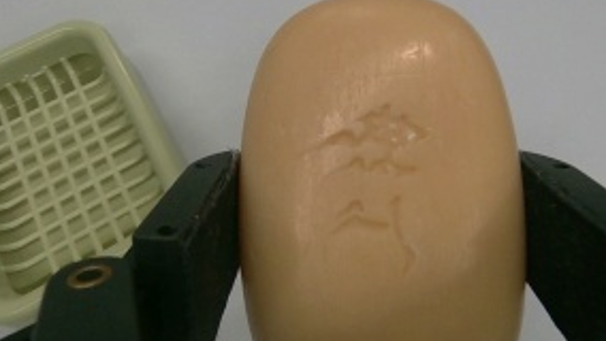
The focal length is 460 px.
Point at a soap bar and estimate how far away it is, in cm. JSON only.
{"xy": [380, 207], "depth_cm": 7.9}
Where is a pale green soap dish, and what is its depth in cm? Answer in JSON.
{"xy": [54, 160], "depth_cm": 19.8}
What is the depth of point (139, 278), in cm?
6.7
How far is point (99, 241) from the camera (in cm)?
18.2
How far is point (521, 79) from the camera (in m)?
0.22
